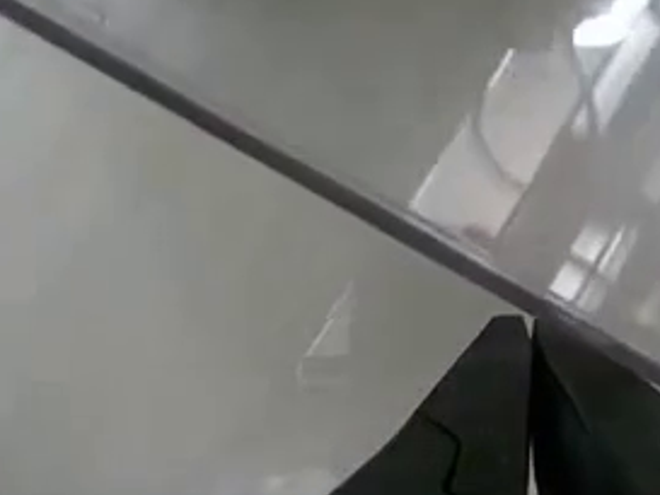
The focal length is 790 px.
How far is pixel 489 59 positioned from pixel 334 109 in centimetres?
3.9

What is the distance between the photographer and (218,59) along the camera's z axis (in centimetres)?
19.1

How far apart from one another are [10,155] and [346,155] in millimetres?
78

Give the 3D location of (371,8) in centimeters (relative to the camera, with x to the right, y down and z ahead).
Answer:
(1.0, -5.8, 18.8)

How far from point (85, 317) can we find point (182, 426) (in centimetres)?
3.4

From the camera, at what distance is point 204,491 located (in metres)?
0.188

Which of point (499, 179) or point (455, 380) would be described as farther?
point (499, 179)

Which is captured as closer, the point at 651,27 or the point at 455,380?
the point at 455,380

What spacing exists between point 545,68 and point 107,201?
0.108 metres

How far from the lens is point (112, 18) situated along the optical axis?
19.4cm

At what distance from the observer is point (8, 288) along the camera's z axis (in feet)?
0.637

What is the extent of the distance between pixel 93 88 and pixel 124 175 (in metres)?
0.022

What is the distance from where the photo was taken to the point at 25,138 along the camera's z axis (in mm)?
195

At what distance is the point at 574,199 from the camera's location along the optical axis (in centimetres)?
18.2

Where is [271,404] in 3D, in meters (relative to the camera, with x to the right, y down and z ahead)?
(-0.013, 0.036, 0.187)

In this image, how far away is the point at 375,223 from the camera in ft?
0.610

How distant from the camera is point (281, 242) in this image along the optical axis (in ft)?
0.617

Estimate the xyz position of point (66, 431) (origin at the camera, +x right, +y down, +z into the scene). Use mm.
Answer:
(-59, 42, 192)

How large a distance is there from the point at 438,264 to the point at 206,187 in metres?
0.057

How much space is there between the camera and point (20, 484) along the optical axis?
19.2 centimetres

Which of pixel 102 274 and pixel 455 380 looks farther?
pixel 102 274
